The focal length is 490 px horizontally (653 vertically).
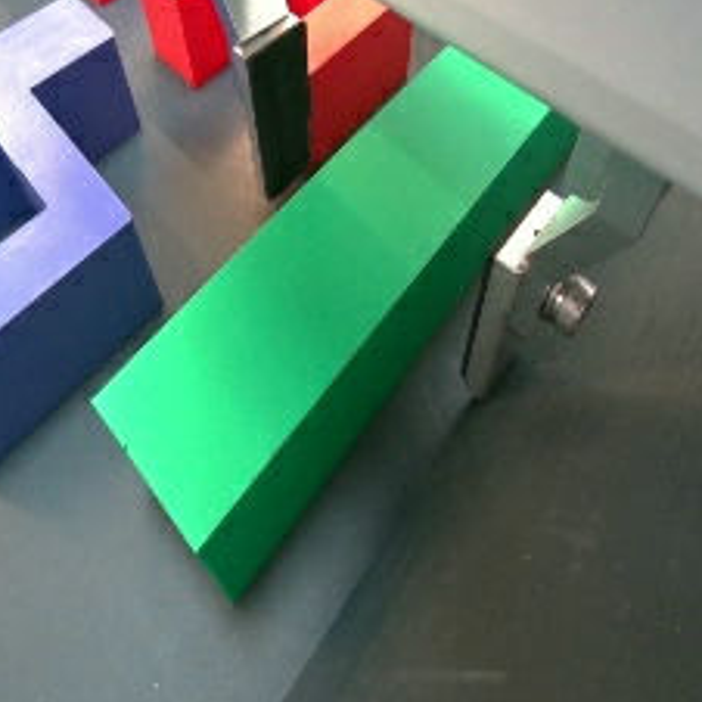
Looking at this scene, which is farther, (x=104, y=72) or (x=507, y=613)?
(x=104, y=72)

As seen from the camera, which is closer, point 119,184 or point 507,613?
point 507,613

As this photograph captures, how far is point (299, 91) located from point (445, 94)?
0.052 m

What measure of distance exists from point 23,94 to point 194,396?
0.114 meters

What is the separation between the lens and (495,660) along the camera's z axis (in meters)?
0.080

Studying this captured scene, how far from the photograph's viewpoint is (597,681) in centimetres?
6.9

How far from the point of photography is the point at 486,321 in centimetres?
12.6

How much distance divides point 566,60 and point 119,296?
0.128m

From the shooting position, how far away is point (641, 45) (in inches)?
2.19

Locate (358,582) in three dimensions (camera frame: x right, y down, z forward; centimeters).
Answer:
(0.2, 4.4, 12.2)

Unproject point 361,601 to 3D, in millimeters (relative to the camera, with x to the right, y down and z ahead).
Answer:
(3, 43, 111)

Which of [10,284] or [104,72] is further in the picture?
[104,72]

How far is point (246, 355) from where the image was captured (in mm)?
110

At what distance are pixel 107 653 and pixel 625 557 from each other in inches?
4.57

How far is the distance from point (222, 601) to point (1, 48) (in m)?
0.162

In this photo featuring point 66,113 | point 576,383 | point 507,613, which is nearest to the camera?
point 507,613

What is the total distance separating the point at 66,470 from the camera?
0.137 meters

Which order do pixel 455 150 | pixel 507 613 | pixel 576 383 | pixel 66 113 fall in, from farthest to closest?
pixel 66 113 > pixel 455 150 > pixel 576 383 > pixel 507 613

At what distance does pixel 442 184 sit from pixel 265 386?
0.212ft

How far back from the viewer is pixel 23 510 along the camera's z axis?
0.132m

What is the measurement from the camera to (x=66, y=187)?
0.141 metres

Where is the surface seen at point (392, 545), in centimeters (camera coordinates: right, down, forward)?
(1.0, 3.6, 11.8)

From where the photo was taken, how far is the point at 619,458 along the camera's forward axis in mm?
92
